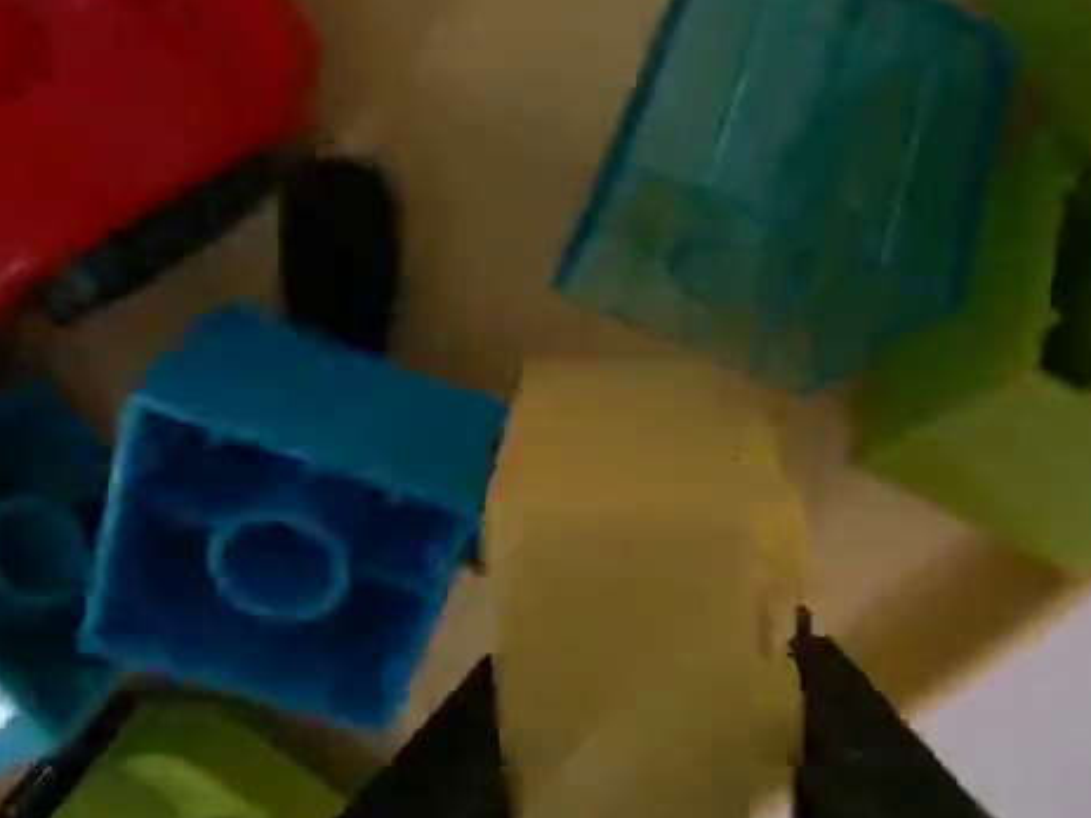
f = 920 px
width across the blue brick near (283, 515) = 33 millimetres.
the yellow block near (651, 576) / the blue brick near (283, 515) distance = 39 millimetres.
